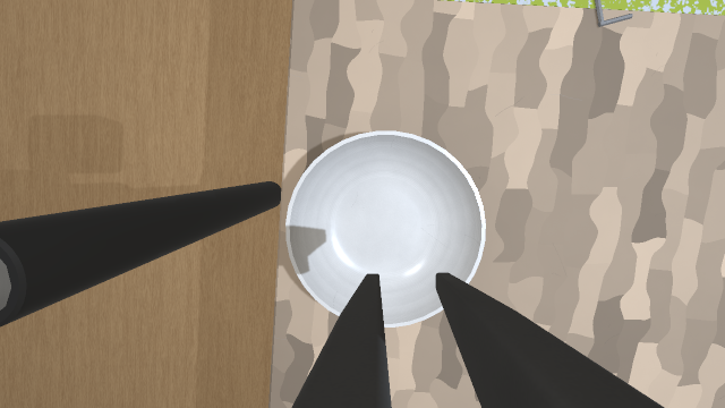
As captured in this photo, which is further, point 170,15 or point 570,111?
point 170,15

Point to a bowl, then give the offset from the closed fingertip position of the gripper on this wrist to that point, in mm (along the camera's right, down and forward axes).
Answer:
(384, 223), offset (-1, -17, 139)

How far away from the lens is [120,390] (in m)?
1.22

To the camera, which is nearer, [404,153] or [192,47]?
[404,153]

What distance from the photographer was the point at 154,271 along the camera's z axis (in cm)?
117.0

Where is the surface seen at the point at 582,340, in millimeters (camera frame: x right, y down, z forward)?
(193, 120, 299)

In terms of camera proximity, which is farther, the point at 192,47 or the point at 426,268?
the point at 192,47

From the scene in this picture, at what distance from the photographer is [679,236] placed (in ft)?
0.94

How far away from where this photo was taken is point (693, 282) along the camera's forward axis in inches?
11.47

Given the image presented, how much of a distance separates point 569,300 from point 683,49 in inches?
8.72

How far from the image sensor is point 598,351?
0.984 feet

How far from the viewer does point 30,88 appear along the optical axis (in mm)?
1111

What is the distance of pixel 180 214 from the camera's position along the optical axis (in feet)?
1.73

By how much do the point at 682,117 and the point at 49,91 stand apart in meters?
1.55

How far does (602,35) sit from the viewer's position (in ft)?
0.89

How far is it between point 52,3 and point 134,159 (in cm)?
53.7

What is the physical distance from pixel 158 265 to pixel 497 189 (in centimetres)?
122.0

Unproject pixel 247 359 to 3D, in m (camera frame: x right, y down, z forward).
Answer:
(-0.404, 0.547, 1.199)
